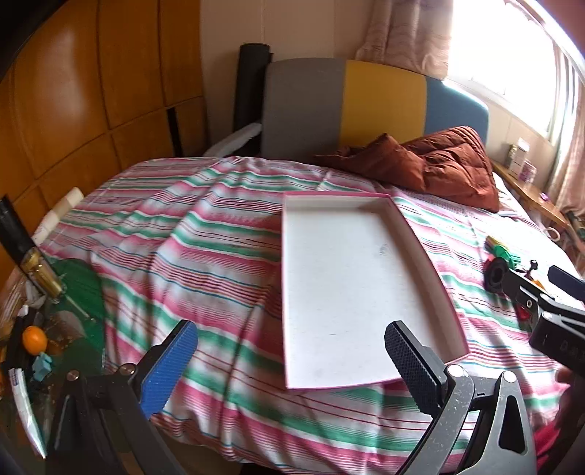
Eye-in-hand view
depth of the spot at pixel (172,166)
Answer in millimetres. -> 578 millimeters
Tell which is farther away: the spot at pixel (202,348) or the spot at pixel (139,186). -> the spot at pixel (139,186)
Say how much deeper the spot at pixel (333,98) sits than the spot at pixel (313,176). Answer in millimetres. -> 337 millimeters
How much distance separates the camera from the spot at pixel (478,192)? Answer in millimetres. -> 412 millimeters
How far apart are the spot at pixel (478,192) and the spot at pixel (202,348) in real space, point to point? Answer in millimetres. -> 665 millimeters
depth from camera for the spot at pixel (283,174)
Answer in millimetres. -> 479 millimeters
